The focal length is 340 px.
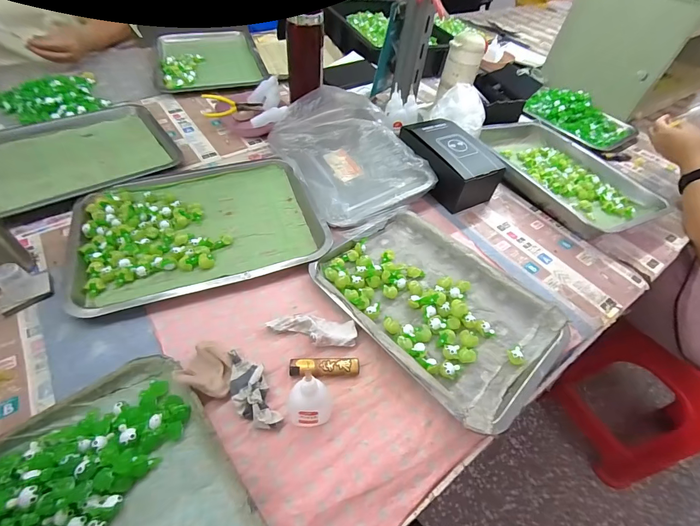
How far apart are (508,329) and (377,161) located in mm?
354

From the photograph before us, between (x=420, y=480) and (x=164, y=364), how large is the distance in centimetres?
29.6

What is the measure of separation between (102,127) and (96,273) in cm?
39.8

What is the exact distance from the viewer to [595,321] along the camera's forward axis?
0.476 m

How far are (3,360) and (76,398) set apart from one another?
12.9 cm

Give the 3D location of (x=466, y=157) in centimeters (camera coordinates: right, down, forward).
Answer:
(19.7, -17.8, 57.7)

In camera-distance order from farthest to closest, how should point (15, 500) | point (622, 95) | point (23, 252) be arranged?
point (622, 95) → point (23, 252) → point (15, 500)

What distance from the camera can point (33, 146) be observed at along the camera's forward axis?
2.077 feet

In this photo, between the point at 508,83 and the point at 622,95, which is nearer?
the point at 508,83

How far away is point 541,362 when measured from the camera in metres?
0.403

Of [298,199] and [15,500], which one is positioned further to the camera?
[298,199]

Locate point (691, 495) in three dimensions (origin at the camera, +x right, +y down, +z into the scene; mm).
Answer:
(983, 667, 983)

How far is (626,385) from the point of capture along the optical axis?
115.5cm

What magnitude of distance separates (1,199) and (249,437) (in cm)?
57.1

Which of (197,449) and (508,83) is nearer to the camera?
(197,449)

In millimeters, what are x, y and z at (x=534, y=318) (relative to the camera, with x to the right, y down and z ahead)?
(249, 75, 461)

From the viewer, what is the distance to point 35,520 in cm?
28.5

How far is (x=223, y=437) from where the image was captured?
0.348m

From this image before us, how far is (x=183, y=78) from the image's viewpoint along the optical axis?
0.831 meters

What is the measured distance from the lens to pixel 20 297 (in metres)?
0.428

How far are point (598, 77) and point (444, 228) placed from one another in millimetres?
770

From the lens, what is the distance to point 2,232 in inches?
17.30

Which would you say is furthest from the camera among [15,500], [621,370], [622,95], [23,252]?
[621,370]
